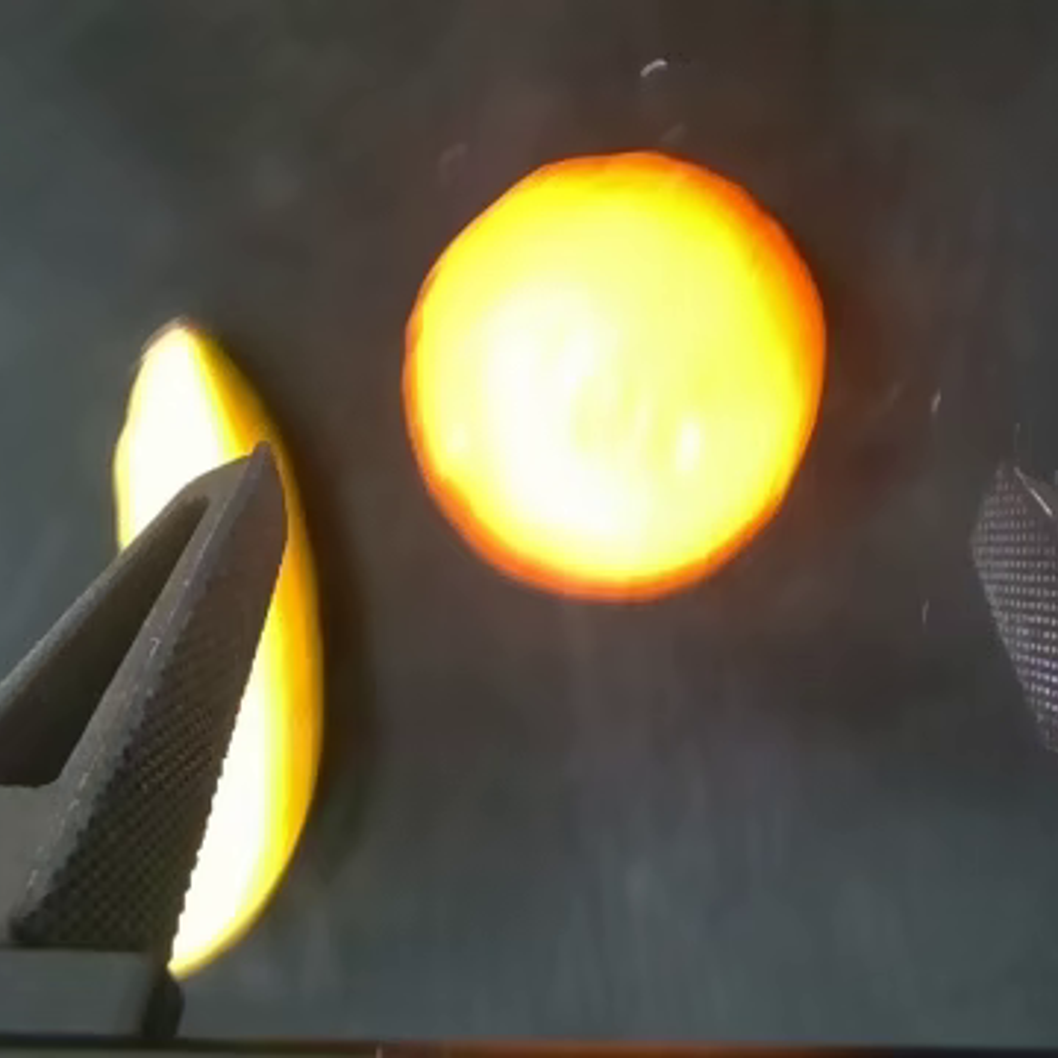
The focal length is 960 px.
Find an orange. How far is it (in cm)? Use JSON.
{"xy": [612, 377], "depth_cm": 14.3}
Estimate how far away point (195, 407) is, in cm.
19.2
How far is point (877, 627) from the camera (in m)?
0.214
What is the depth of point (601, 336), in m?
0.141
